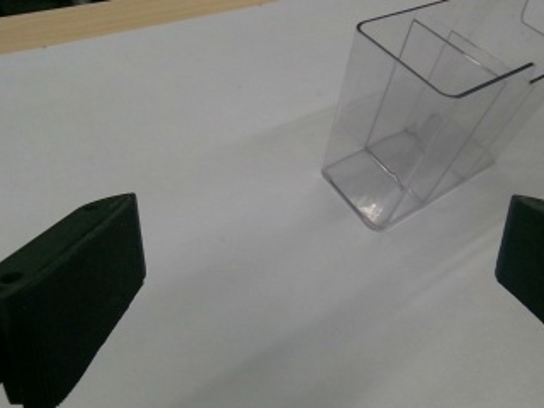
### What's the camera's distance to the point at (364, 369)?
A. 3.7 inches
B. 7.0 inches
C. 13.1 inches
B.

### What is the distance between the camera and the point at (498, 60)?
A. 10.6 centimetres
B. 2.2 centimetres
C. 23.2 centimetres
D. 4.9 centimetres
C.

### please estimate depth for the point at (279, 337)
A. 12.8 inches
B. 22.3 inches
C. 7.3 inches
C.

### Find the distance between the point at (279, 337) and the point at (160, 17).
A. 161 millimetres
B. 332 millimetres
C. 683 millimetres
B.

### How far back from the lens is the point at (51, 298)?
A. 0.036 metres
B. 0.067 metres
B.

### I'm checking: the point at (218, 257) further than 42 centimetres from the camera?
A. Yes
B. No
B.

